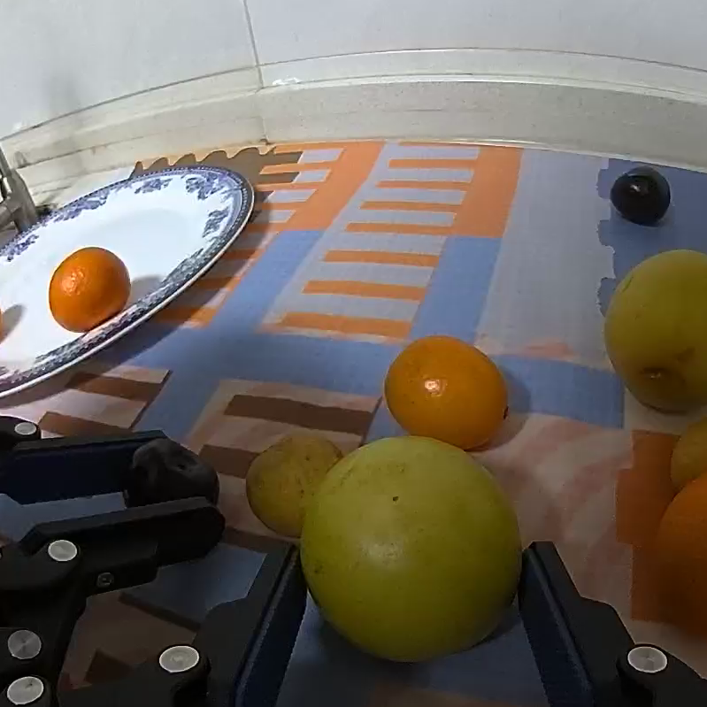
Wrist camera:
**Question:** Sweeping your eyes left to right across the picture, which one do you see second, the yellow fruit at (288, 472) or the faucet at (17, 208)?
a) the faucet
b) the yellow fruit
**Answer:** b

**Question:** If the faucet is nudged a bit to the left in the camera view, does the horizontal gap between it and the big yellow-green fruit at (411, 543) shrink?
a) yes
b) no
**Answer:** b

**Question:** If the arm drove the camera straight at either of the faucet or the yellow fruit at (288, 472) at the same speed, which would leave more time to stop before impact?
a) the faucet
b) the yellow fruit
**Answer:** a

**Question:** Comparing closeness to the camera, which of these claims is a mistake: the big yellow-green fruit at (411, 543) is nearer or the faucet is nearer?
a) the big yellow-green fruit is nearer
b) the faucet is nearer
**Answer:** b

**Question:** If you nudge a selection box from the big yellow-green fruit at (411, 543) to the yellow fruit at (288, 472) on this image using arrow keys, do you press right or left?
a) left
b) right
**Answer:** a

